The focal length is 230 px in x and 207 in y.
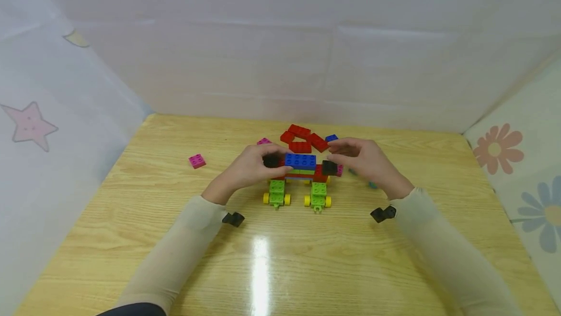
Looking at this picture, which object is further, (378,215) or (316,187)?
(316,187)

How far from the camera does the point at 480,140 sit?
2.020 feet

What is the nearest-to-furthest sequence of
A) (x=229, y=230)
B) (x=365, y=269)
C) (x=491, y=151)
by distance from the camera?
(x=365, y=269) → (x=229, y=230) → (x=491, y=151)

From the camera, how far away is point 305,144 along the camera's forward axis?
2.066ft

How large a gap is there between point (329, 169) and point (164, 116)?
0.544 m

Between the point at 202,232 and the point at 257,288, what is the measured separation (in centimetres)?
16.4

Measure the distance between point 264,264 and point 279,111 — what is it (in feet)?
1.410

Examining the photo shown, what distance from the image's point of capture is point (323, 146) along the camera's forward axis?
2.099 feet

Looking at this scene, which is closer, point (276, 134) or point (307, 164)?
point (307, 164)

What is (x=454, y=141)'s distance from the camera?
2.141 feet

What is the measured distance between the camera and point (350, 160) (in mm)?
435

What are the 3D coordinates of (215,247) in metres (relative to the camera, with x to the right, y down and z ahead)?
(-0.135, 0.206, 0.488)

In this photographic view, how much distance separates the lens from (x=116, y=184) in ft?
1.905

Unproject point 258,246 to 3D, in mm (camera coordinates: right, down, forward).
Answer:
(-45, 203, 482)

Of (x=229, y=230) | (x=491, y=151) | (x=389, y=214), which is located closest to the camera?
(x=389, y=214)

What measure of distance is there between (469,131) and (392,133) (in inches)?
9.55

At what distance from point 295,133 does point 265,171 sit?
25.9 centimetres

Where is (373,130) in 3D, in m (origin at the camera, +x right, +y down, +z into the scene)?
(0.277, -0.091, 0.661)

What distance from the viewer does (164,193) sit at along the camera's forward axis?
565 mm

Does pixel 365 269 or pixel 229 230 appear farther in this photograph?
pixel 229 230

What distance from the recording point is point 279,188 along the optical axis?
506 mm

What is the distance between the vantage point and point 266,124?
69.4 cm

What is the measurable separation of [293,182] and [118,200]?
407 mm
